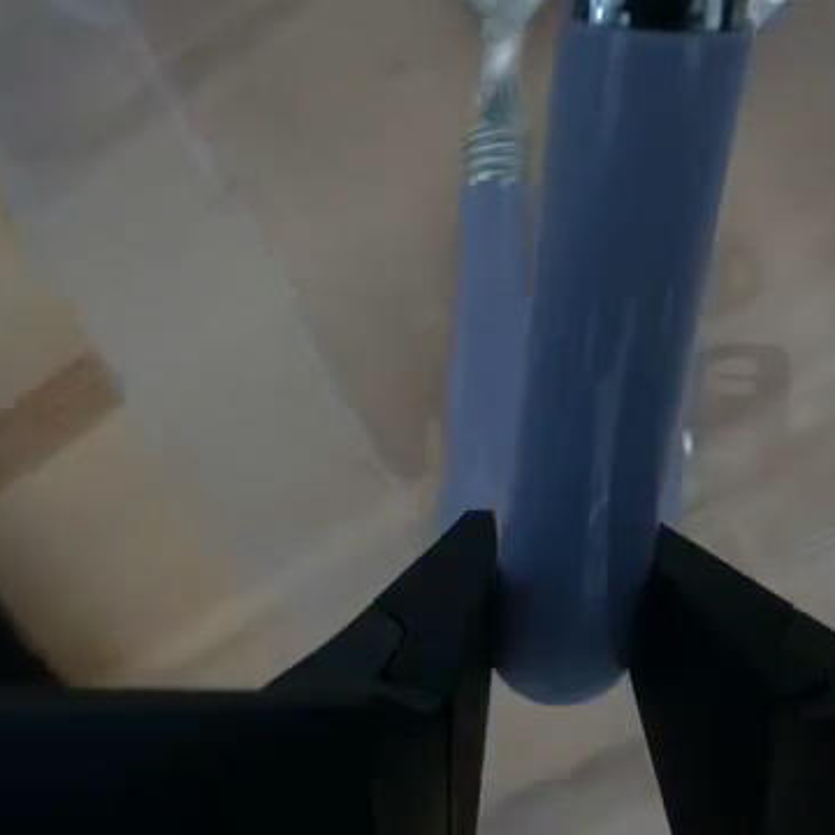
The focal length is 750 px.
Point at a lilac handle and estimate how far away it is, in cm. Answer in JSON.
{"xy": [648, 84], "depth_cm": 6.0}
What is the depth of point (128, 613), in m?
0.160
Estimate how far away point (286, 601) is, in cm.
15.9
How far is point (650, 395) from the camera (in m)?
0.071
